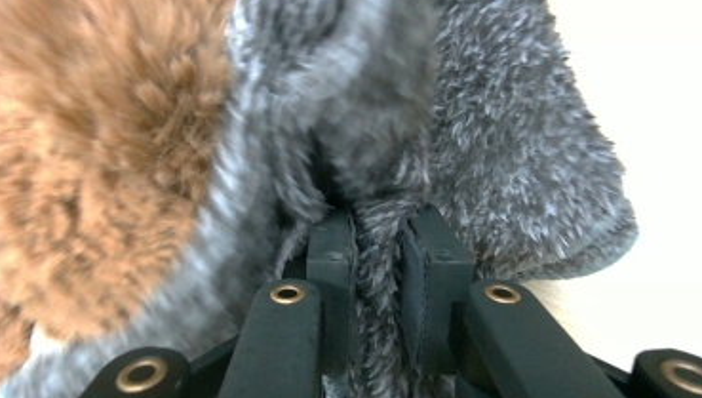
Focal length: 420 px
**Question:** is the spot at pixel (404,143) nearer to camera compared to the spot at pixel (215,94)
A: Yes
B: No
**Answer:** A: Yes

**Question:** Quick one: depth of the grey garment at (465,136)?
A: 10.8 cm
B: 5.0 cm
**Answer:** A: 10.8 cm

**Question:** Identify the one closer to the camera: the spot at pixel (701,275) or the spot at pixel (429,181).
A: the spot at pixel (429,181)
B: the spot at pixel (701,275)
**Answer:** A: the spot at pixel (429,181)

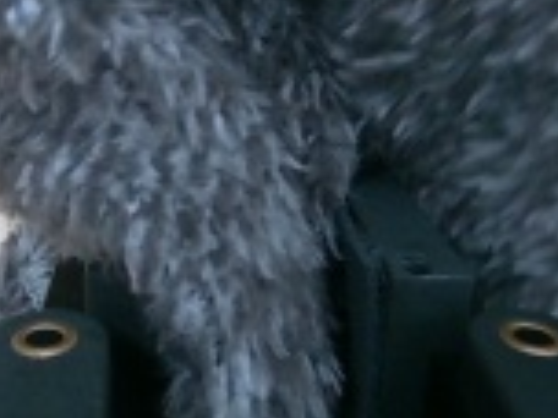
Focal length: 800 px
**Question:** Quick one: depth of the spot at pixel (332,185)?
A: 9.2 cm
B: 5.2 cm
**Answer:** A: 9.2 cm

